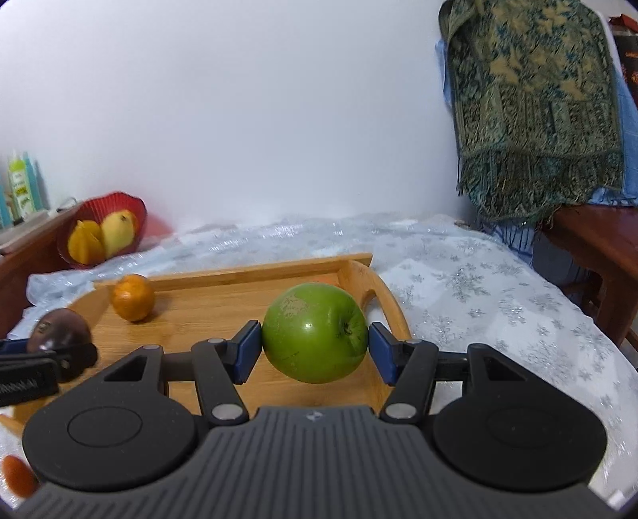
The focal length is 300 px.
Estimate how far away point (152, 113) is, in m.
0.558
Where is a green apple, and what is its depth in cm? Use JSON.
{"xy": [315, 331], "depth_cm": 11.9}
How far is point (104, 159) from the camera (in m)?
0.589
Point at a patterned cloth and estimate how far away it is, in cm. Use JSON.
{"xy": [534, 108], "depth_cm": 46.7}
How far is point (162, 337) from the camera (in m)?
0.266
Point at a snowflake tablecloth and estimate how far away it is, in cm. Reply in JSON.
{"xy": [499, 296], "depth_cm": 29.7}
